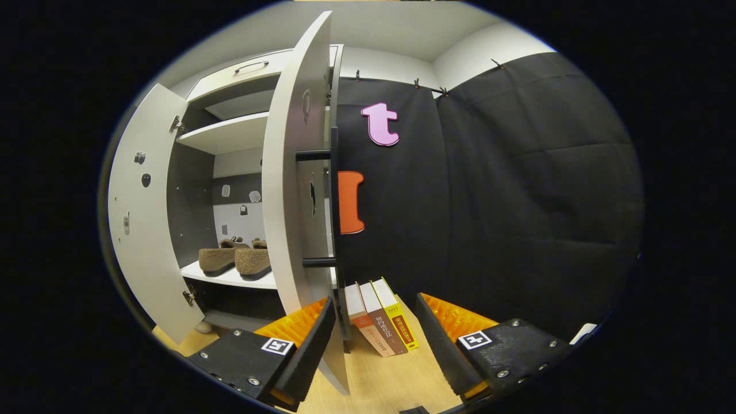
> Which is nearer in depth, pixel (363, 145) or pixel (429, 326)?
Pixel (429, 326).
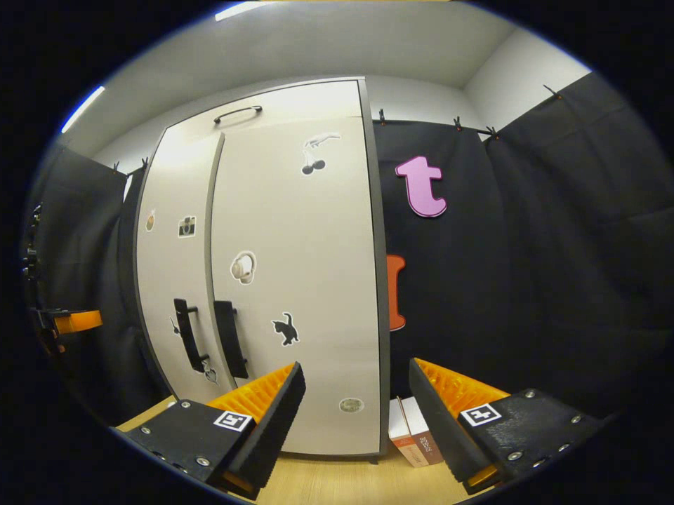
> Which is nearer in depth, pixel (291, 320) or pixel (503, 326)?
Pixel (291, 320).
